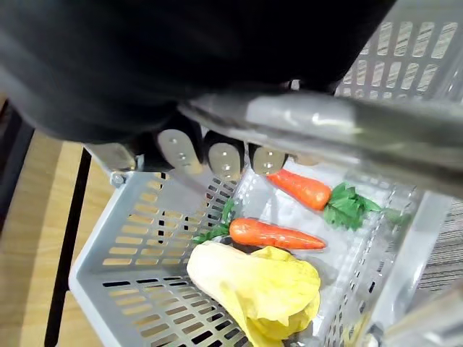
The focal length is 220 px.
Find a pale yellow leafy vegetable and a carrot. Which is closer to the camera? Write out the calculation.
Pale yellow leafy vegetable: pixel (262, 280), depth ≈ 26.8 cm
Carrot: pixel (248, 231), depth ≈ 32.7 cm
Depths: 26.8 < 32.7
Answer: pale yellow leafy vegetable
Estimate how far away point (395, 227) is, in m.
0.168
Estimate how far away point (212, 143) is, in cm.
8.4
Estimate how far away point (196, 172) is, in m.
0.100
